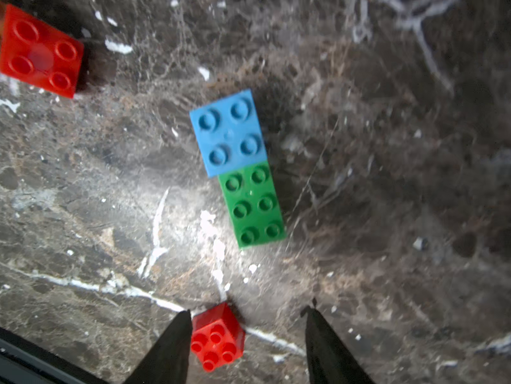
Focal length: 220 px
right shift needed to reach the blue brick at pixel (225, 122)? No
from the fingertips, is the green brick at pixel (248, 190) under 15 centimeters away Yes
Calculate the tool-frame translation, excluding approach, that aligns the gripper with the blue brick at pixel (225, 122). 1.0 centimeters left, then 7.1 centimeters up
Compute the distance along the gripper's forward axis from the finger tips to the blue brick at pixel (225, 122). 4.7 centimeters
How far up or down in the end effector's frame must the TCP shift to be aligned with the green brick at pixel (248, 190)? 3.3 centimeters up
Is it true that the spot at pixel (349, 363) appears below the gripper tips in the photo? Yes
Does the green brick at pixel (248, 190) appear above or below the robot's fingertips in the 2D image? Above
